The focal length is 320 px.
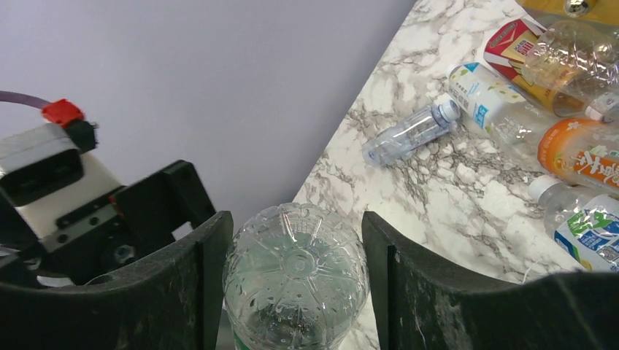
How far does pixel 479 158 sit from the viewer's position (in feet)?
1.512

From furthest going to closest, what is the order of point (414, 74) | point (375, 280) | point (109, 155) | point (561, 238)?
point (109, 155)
point (414, 74)
point (561, 238)
point (375, 280)

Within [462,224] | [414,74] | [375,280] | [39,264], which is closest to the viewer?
[375,280]

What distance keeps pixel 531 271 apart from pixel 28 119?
0.868 metres

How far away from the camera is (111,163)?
27.61 inches

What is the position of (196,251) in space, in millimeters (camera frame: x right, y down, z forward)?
(-36, 23, 98)

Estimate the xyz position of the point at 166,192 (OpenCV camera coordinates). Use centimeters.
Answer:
(-11.3, 1.2, 24.4)

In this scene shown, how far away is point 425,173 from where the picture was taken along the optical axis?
1.736 ft

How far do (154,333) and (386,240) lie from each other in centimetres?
7.0

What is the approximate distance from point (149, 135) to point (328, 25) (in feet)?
1.569

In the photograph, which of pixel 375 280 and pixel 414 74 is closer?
pixel 375 280

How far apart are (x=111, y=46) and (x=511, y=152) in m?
0.709

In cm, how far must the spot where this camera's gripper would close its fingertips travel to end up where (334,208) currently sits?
55.1

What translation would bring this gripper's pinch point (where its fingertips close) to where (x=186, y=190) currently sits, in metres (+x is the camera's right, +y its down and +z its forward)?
(-0.090, -0.008, 0.095)

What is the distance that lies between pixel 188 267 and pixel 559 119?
1.349 ft

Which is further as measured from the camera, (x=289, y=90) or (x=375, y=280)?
(x=289, y=90)

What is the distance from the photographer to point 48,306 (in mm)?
45

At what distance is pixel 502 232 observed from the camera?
15.74 inches

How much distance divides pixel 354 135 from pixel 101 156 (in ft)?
1.848

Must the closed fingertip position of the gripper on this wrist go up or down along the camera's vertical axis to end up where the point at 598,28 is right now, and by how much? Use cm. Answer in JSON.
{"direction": "up", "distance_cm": 16.0}

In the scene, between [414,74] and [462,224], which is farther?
[414,74]

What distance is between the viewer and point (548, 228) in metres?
0.315

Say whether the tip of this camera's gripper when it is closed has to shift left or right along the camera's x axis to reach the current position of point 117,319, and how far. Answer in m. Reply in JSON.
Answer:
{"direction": "left", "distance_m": 0.029}

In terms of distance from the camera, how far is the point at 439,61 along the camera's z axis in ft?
1.956

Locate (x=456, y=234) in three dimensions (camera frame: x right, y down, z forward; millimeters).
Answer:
(206, 81, 448)

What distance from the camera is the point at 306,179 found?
0.890 metres

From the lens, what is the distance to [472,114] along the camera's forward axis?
437 millimetres
